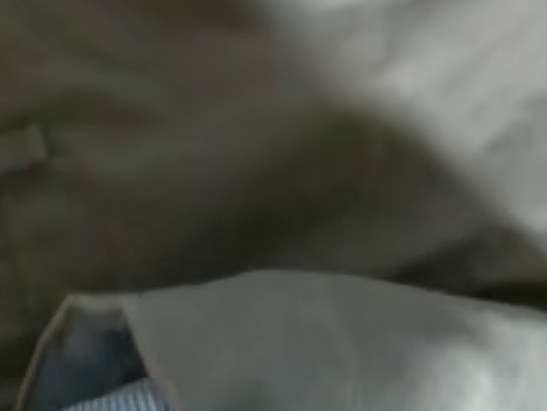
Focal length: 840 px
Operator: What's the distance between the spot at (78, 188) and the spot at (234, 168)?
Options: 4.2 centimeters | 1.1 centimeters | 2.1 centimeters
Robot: 4.2 centimeters
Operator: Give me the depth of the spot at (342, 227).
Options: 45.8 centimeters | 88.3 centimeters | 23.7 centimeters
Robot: 23.7 centimeters
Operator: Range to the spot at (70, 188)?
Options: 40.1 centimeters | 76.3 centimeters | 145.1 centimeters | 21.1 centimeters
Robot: 21.1 centimeters
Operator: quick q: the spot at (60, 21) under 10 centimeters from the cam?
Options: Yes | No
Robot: No
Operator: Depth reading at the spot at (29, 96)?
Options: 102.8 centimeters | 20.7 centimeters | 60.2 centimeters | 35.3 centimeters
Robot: 20.7 centimeters
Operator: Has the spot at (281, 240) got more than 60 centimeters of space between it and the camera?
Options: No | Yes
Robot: No
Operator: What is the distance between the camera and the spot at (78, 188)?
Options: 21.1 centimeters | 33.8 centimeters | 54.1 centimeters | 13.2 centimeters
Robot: 21.1 centimeters
